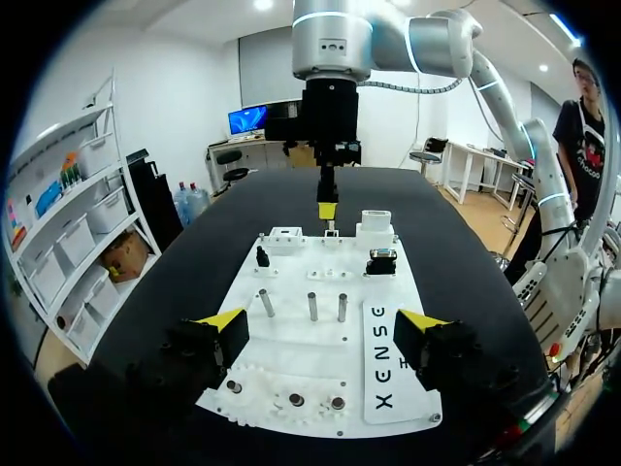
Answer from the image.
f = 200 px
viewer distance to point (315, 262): 30.1 centimetres
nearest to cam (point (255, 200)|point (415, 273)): point (415, 273)
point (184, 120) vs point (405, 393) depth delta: 160.8 centimetres
